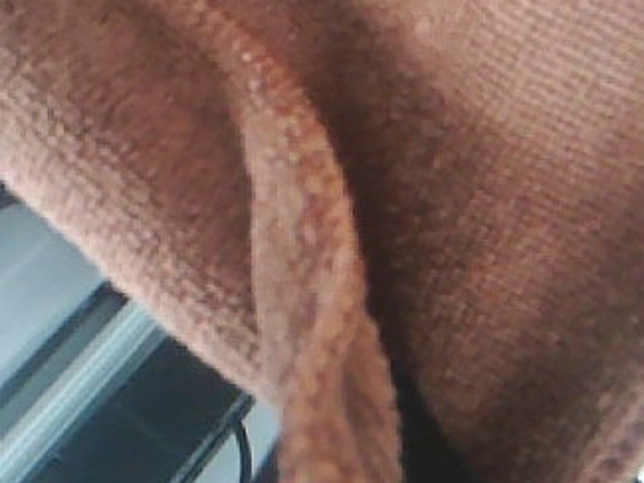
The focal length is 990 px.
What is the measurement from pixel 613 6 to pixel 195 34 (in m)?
0.053

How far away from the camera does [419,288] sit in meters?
0.120

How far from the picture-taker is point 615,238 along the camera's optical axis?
4.50 inches

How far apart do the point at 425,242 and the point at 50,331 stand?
1.065 feet

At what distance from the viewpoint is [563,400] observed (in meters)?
0.113

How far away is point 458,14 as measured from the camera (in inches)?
4.82

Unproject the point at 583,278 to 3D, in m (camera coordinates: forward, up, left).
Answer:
(0.115, -0.004, -0.031)

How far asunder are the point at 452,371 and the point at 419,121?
0.031 meters

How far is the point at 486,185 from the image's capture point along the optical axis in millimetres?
120

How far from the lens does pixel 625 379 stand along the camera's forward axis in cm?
11.1

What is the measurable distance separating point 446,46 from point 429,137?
0.012 meters

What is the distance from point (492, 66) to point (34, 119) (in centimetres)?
5.8

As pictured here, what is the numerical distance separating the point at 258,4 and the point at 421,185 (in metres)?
0.035

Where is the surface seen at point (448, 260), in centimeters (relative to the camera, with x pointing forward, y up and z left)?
(12.0, -0.2, -1.5)

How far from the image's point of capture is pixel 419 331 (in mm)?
119

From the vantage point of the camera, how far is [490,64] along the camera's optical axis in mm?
120

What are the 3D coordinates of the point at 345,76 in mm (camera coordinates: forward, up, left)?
(130, 22, -3)

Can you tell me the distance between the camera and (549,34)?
11.7 centimetres
